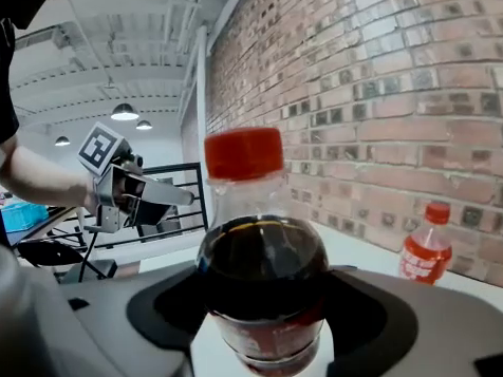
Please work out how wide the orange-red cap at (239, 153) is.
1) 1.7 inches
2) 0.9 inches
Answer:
2)
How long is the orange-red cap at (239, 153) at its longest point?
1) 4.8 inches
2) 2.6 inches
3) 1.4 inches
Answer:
3)
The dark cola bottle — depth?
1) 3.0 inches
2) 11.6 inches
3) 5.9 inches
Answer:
1)
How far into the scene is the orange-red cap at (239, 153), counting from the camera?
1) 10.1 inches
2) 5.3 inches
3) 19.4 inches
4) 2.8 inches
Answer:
4)
